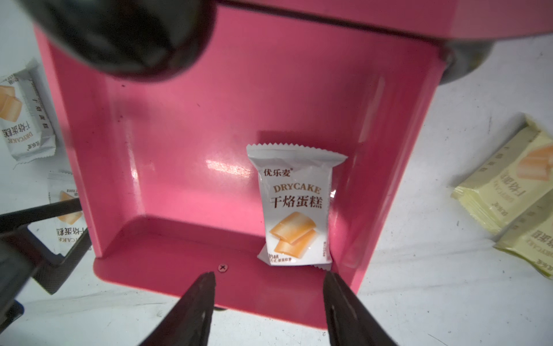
Relative to the gripper, how far over to the left or right is the pink drawer at x=227, y=165? No need to be exact.
Roughly 3cm to the left for the pink drawer at x=227, y=165.
Need depth of the pink drawer at x=227, y=165 from the camera. No need to be exact.
15cm from the camera.
